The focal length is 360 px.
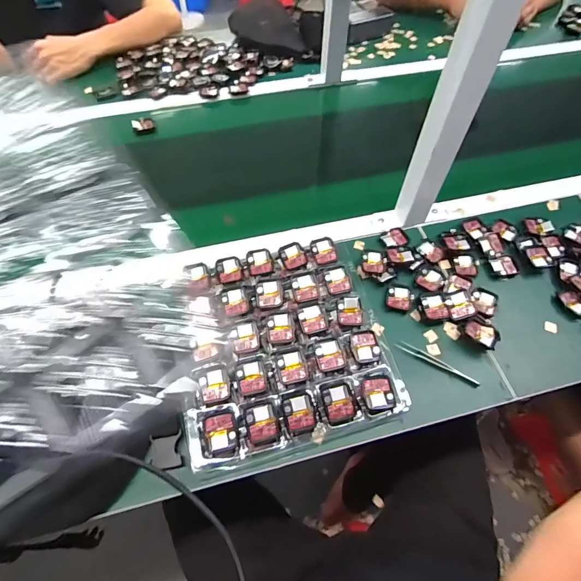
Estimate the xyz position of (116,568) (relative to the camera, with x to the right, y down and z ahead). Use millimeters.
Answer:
(-449, 715, 930)

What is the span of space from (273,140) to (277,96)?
0.327ft

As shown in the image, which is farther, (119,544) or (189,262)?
(119,544)

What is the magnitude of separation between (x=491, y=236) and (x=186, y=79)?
724 mm

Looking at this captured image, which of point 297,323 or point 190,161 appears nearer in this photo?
point 297,323

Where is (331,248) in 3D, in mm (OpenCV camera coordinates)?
(63, -64, 553)

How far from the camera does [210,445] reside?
41.1 cm

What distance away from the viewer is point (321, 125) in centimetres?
91.4

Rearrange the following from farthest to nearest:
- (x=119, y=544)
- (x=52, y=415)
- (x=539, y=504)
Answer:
(x=539, y=504) > (x=119, y=544) > (x=52, y=415)

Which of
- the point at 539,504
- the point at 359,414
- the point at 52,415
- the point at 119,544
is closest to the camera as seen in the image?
the point at 52,415

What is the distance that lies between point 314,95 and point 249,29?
243mm

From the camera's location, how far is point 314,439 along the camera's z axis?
1.416 feet

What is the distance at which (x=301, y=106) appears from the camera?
2.856ft

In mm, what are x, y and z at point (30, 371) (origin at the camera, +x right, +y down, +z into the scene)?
(-144, 45, 200)

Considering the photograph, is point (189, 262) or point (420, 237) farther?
point (420, 237)

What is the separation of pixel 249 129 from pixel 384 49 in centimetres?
41.2

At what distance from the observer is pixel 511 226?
0.602 m

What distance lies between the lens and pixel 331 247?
55.2 centimetres

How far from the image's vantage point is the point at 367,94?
0.848 metres

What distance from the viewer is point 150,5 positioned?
908 millimetres

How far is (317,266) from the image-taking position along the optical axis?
1.781 ft

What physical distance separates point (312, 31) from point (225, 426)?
87.6 centimetres

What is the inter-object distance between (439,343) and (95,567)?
41.07 inches
